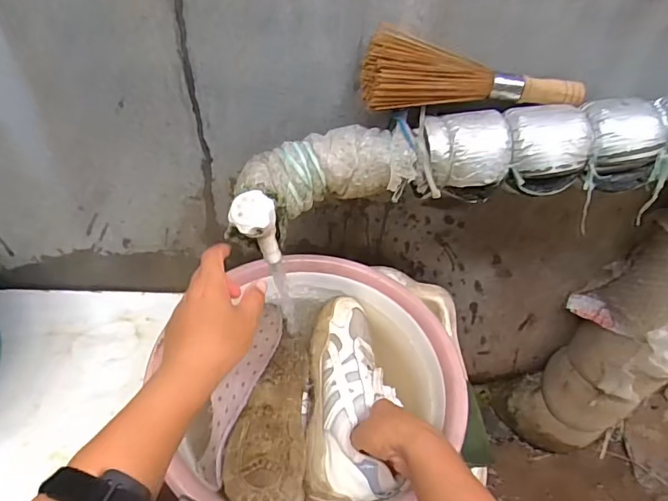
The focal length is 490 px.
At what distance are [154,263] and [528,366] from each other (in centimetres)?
81.2

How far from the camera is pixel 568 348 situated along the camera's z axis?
0.957 meters

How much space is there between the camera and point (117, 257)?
0.771m

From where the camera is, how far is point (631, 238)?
75.2cm

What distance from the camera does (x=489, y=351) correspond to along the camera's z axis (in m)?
1.023

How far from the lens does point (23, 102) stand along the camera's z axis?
567 mm

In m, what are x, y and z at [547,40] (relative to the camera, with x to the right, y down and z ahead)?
(0.230, -0.226, 0.522)

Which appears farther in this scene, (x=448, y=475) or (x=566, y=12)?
(x=566, y=12)

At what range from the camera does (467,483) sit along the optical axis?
39.0 centimetres

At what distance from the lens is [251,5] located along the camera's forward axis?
49.2 cm

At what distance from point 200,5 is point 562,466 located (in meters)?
1.101

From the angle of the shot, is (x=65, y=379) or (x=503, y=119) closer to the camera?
(x=503, y=119)

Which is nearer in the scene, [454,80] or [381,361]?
[454,80]

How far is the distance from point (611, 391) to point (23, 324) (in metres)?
0.975

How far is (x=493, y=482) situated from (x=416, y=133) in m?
0.851

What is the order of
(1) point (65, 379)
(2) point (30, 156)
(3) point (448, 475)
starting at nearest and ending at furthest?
(3) point (448, 475), (2) point (30, 156), (1) point (65, 379)

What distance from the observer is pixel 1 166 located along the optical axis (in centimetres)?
63.9

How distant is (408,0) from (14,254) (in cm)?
68.6

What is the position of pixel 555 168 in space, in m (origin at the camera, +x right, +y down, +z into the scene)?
(0.233, -0.086, 0.511)

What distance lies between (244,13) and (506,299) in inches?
25.72

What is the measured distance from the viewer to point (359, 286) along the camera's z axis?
67.2 cm

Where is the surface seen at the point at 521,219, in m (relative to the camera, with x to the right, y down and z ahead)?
(0.285, -0.048, 0.739)

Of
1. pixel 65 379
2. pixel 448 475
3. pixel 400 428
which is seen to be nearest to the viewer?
pixel 448 475
